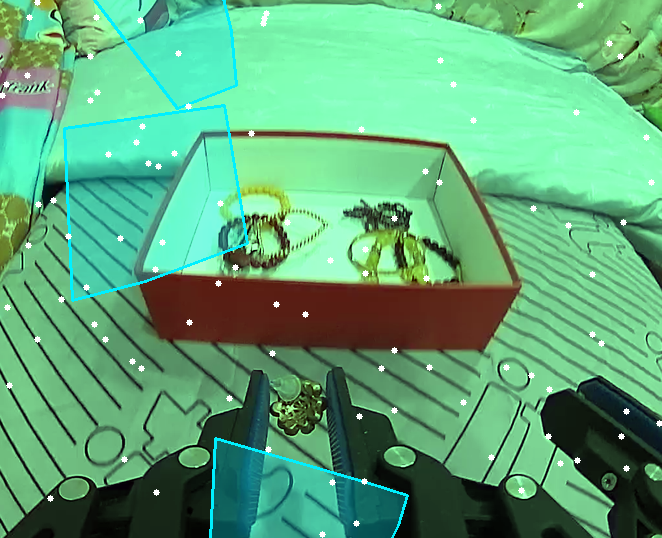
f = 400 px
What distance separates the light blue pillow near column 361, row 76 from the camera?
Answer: ~557 mm
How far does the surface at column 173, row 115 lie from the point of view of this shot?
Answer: ~409 mm
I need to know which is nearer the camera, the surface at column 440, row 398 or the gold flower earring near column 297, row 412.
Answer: the gold flower earring near column 297, row 412
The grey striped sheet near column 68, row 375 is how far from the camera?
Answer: ~214 mm
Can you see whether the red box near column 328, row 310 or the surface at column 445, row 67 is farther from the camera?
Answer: the surface at column 445, row 67
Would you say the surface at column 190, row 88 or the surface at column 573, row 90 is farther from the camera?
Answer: the surface at column 573, row 90
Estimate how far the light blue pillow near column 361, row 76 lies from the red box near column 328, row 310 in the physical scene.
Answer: ~460 mm
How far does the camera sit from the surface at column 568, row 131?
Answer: ~538 mm
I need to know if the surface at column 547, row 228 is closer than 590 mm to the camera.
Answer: yes
